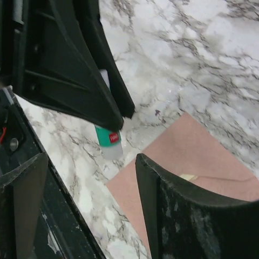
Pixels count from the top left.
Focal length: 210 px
Must the jaws be moved left so they line up with the green-banded glue stick located at (108, 141)? Answer yes or no.
no

How far is the green-banded glue stick located at (108, 141) from where the picture was taken?
6.8 inches, roughly.

